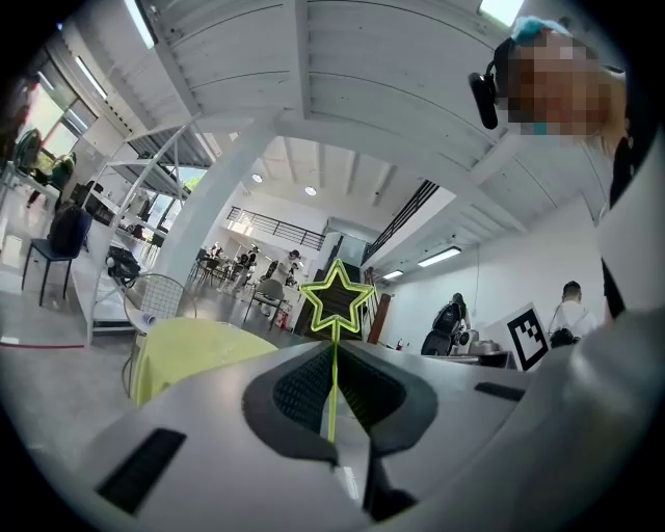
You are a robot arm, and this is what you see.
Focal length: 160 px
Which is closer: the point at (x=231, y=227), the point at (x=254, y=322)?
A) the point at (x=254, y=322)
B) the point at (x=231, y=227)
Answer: A
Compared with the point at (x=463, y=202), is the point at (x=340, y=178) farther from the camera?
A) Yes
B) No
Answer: A
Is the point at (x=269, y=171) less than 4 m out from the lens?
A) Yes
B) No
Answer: B
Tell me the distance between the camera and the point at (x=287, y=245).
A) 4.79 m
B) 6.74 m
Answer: B
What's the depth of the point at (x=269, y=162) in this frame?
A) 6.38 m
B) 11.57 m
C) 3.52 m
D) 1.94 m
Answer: A
